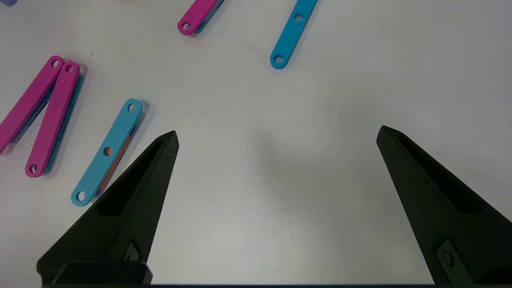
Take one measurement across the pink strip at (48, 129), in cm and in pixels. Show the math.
Actual span: about 12.8 cm
Edge pixels: (32, 176), (73, 62)
Apparent span = sqrt((73 - 32)^2 + (176 - 62)^2) = 121 px
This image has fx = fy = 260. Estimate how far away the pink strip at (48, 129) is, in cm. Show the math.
Distance from the camera = focal length * actual span / apparent span = 260 * 12.8 / 121 = 27.5 cm
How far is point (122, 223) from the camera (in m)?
0.076
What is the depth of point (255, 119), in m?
0.258
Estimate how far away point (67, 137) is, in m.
0.279
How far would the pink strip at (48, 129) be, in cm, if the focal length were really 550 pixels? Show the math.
Distance from the camera = focal length * actual span / apparent span = 550 * 12.8 / 121 = 58.2 cm
